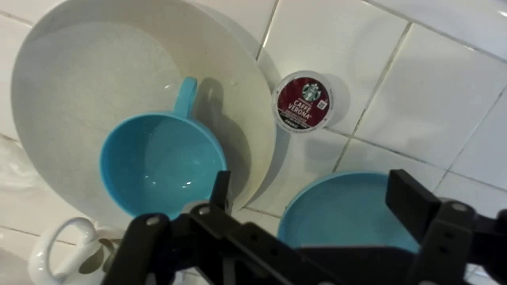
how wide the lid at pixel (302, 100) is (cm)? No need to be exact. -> I'd say 5 cm.
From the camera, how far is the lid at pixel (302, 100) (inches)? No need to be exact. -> It's roughly 9 in from the lens.
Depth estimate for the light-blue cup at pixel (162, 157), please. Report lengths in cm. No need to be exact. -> Close to 28 cm.
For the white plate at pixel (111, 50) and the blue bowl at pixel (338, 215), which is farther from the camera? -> The blue bowl is deeper.
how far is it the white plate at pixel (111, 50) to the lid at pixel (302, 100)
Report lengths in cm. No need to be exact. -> About 16 cm.
